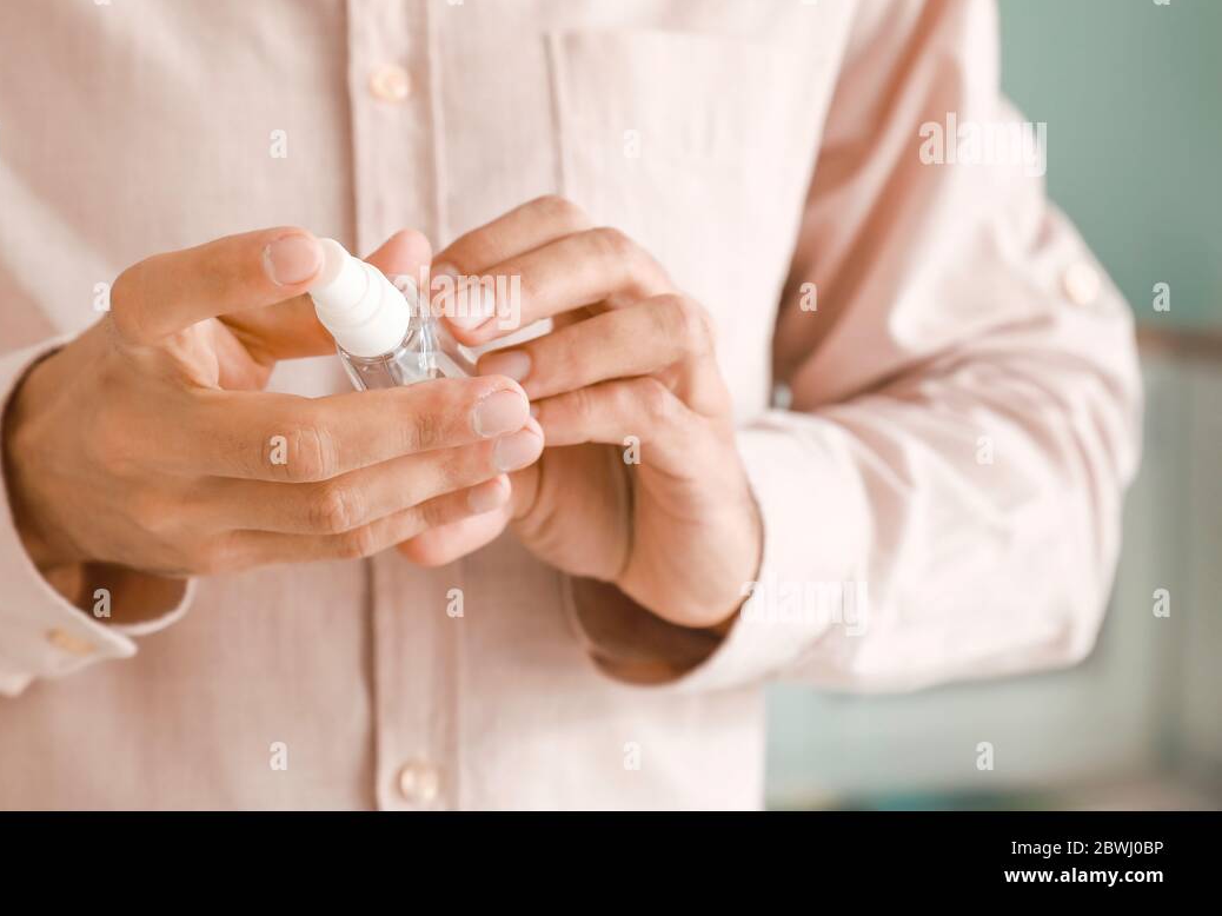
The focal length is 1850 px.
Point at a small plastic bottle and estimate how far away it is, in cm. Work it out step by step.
Location: (380, 326)
Edge pixels: (320, 273), (467, 376)
Apparent size = √((467 − 320)² + (376 − 273)²) = 179 px
Real size ≈ 5.2 cm
Distance = focal length × real size ÷ apparent size = 1850 × 5.2 ÷ 179 = 53.7 cm
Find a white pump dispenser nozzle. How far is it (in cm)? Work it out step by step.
Location: (358, 304)
Edge pixels: (319, 238), (391, 351)
Apparent size = √((391 − 319)² + (351 − 238)²) = 134 px
Real size ≈ 3.8 cm
Distance = focal length × real size ÷ apparent size = 1850 × 3.8 ÷ 134 = 52.5 cm
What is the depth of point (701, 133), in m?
0.715
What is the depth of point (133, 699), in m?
0.696
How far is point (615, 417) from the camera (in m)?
0.565
